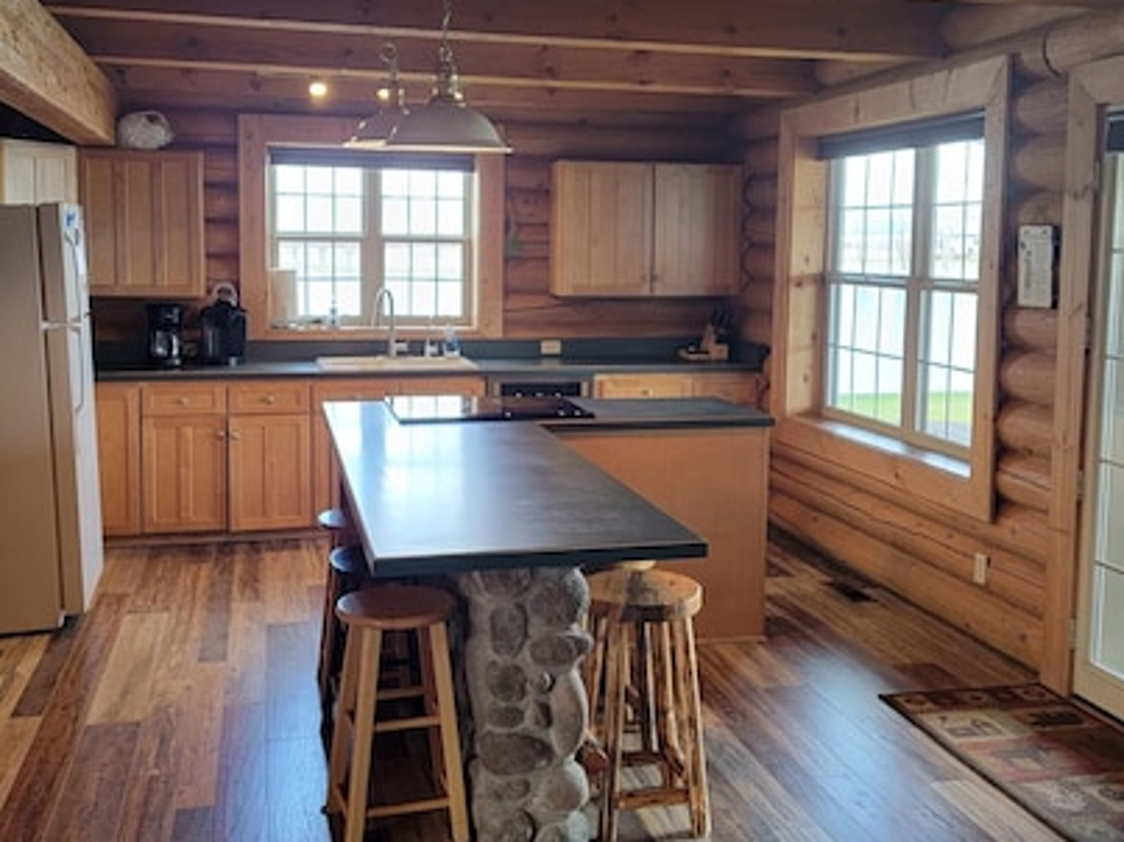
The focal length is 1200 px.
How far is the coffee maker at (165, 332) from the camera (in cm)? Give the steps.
Edges: (165, 303), (165, 368)
Real size ≈ 33.5 cm
Size in pixels = 368 - 303 = 65 px
Depth = focal length * real size / size in pixels = 1200 * 33.5 / 65 = 618.5 cm
